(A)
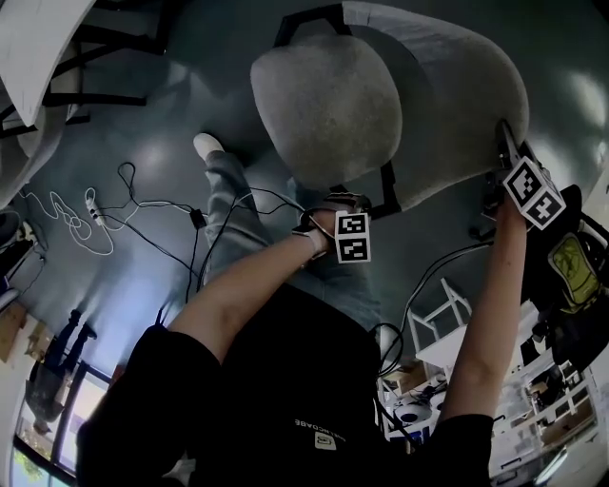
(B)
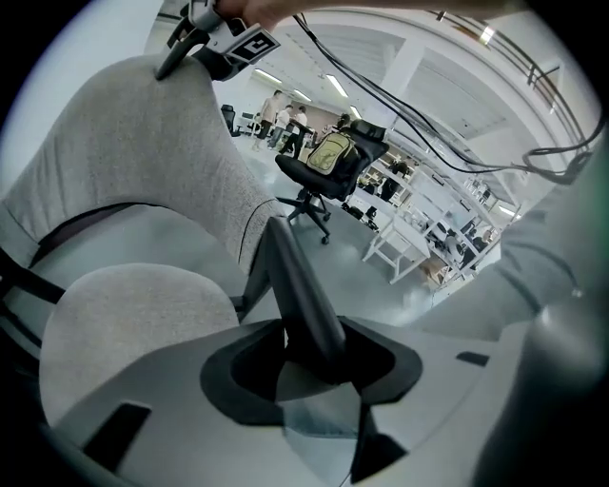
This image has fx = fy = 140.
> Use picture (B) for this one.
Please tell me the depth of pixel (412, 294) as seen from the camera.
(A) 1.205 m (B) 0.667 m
A
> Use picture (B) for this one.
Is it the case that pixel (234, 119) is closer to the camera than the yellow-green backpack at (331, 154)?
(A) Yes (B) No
B
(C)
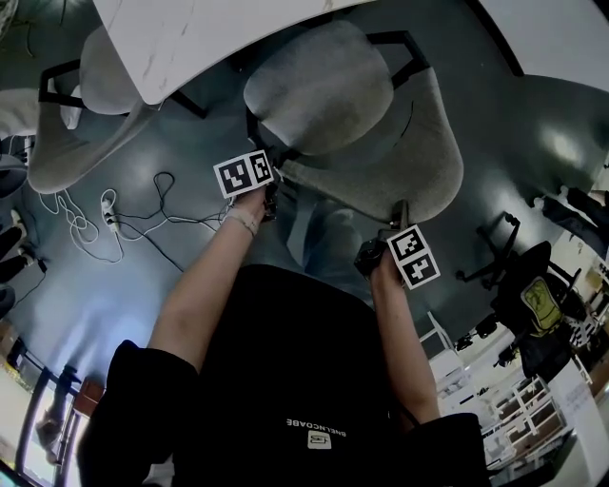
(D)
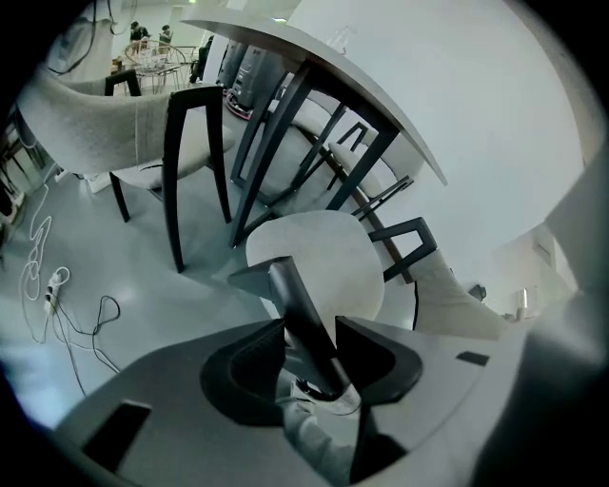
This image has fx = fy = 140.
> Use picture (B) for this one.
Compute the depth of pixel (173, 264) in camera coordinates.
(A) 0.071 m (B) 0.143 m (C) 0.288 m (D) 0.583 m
D
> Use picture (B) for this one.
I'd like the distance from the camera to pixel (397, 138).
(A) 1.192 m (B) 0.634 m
A
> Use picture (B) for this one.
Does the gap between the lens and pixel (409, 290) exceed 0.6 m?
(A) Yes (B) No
A
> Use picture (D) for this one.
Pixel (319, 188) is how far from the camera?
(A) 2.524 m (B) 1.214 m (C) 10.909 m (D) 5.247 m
B
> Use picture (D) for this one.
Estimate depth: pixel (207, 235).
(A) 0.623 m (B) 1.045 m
A
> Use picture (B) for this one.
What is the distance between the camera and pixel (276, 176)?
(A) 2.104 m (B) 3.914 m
A
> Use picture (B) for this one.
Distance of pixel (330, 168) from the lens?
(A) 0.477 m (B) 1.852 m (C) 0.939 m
C
